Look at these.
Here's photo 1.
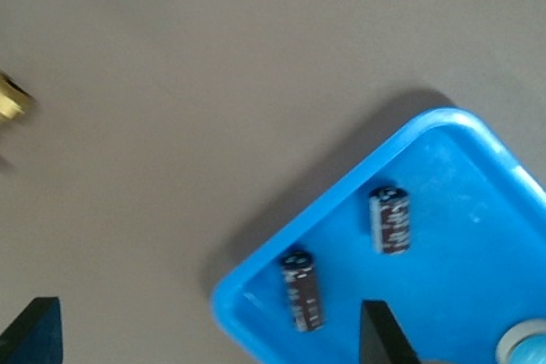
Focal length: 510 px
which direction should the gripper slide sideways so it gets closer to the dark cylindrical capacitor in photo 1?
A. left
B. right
B
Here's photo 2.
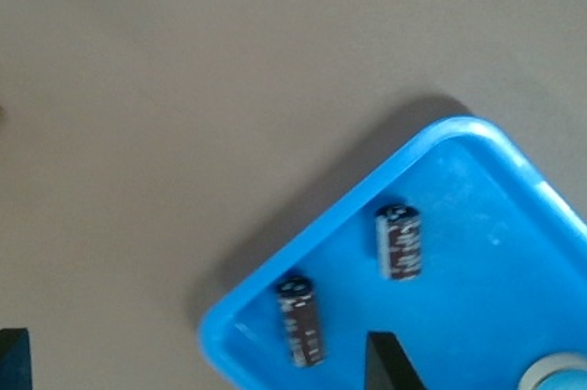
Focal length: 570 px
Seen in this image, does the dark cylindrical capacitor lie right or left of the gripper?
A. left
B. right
B
